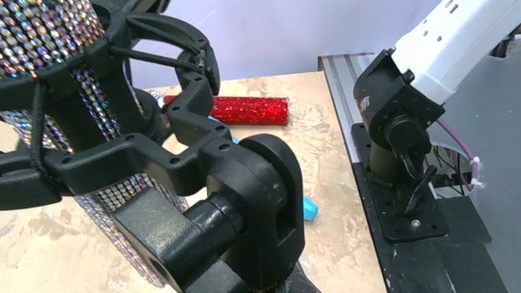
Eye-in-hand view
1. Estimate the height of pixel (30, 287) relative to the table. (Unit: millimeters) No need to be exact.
0 millimetres.
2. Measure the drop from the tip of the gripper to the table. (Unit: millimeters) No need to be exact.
228 millimetres.
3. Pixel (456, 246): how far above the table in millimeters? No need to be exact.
0 millimetres.
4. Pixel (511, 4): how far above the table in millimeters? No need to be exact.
217 millimetres.
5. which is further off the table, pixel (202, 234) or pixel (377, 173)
Pixel (202, 234).
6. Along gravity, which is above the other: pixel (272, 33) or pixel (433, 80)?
Pixel (433, 80).
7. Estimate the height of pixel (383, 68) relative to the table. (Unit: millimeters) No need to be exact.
147 millimetres.
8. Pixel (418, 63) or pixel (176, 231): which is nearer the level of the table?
Pixel (418, 63).
